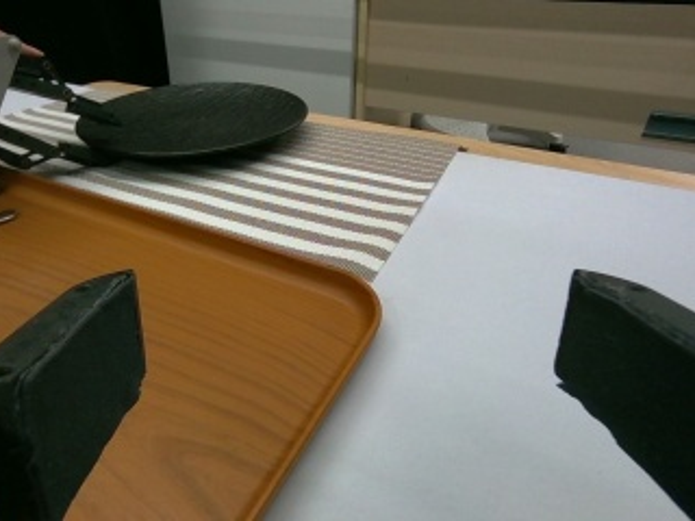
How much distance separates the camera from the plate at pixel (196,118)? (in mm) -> 452mm
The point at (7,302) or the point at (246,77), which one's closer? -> the point at (7,302)
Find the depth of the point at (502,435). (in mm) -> 183mm
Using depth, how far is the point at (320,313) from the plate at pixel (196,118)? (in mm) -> 307mm
